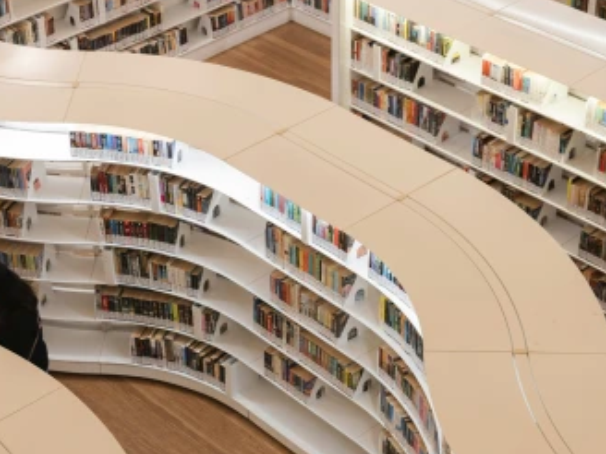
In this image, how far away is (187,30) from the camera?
1247 centimetres

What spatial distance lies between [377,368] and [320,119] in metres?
1.45

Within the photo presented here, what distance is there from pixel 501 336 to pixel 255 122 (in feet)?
7.20

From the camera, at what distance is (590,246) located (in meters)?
8.64

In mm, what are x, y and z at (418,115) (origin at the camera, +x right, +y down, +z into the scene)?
(792, -762, 9416)

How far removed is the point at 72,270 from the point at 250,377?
131 centimetres

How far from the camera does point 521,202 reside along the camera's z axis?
29.9ft

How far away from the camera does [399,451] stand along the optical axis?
24.5 feet

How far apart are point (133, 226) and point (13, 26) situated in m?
3.42

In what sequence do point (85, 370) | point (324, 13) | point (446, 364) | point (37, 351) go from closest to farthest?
point (446, 364) → point (37, 351) → point (85, 370) → point (324, 13)

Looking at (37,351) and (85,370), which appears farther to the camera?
(85,370)

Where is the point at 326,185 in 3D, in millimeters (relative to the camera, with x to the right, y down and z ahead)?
(122, -218, 7237)

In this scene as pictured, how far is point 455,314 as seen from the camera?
6410 mm

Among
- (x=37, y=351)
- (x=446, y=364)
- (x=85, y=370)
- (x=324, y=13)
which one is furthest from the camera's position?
(x=324, y=13)

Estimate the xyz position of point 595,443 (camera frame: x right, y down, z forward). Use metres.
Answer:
(1.24, 0.92, 5.70)

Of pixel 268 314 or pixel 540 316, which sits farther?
pixel 268 314

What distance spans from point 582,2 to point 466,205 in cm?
429

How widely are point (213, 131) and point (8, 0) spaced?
3.83m

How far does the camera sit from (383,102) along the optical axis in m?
9.55

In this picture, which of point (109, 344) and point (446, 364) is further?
point (109, 344)

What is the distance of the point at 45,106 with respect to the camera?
7892 mm

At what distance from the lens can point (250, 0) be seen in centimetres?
1276

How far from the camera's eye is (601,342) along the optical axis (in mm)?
6236
